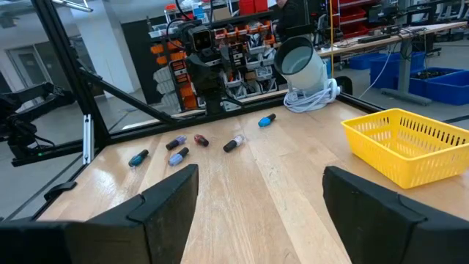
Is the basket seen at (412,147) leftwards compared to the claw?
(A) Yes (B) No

(B)

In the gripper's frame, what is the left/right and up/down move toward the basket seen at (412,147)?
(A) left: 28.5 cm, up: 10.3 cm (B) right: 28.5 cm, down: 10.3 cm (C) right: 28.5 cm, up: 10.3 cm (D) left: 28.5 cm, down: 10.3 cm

(B)

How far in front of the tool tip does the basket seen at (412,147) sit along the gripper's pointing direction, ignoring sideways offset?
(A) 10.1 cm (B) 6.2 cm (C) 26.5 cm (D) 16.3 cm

(C)

